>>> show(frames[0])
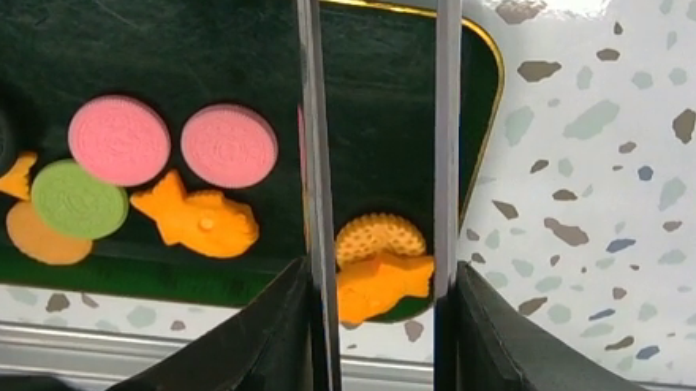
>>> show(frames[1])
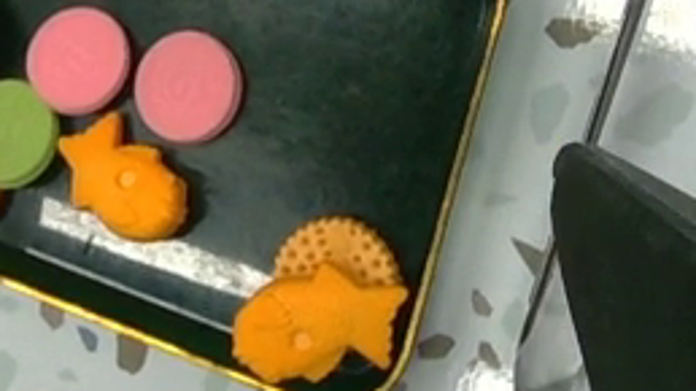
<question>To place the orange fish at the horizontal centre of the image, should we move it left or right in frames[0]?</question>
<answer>right</answer>
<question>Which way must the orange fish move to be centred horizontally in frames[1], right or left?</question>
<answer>right</answer>
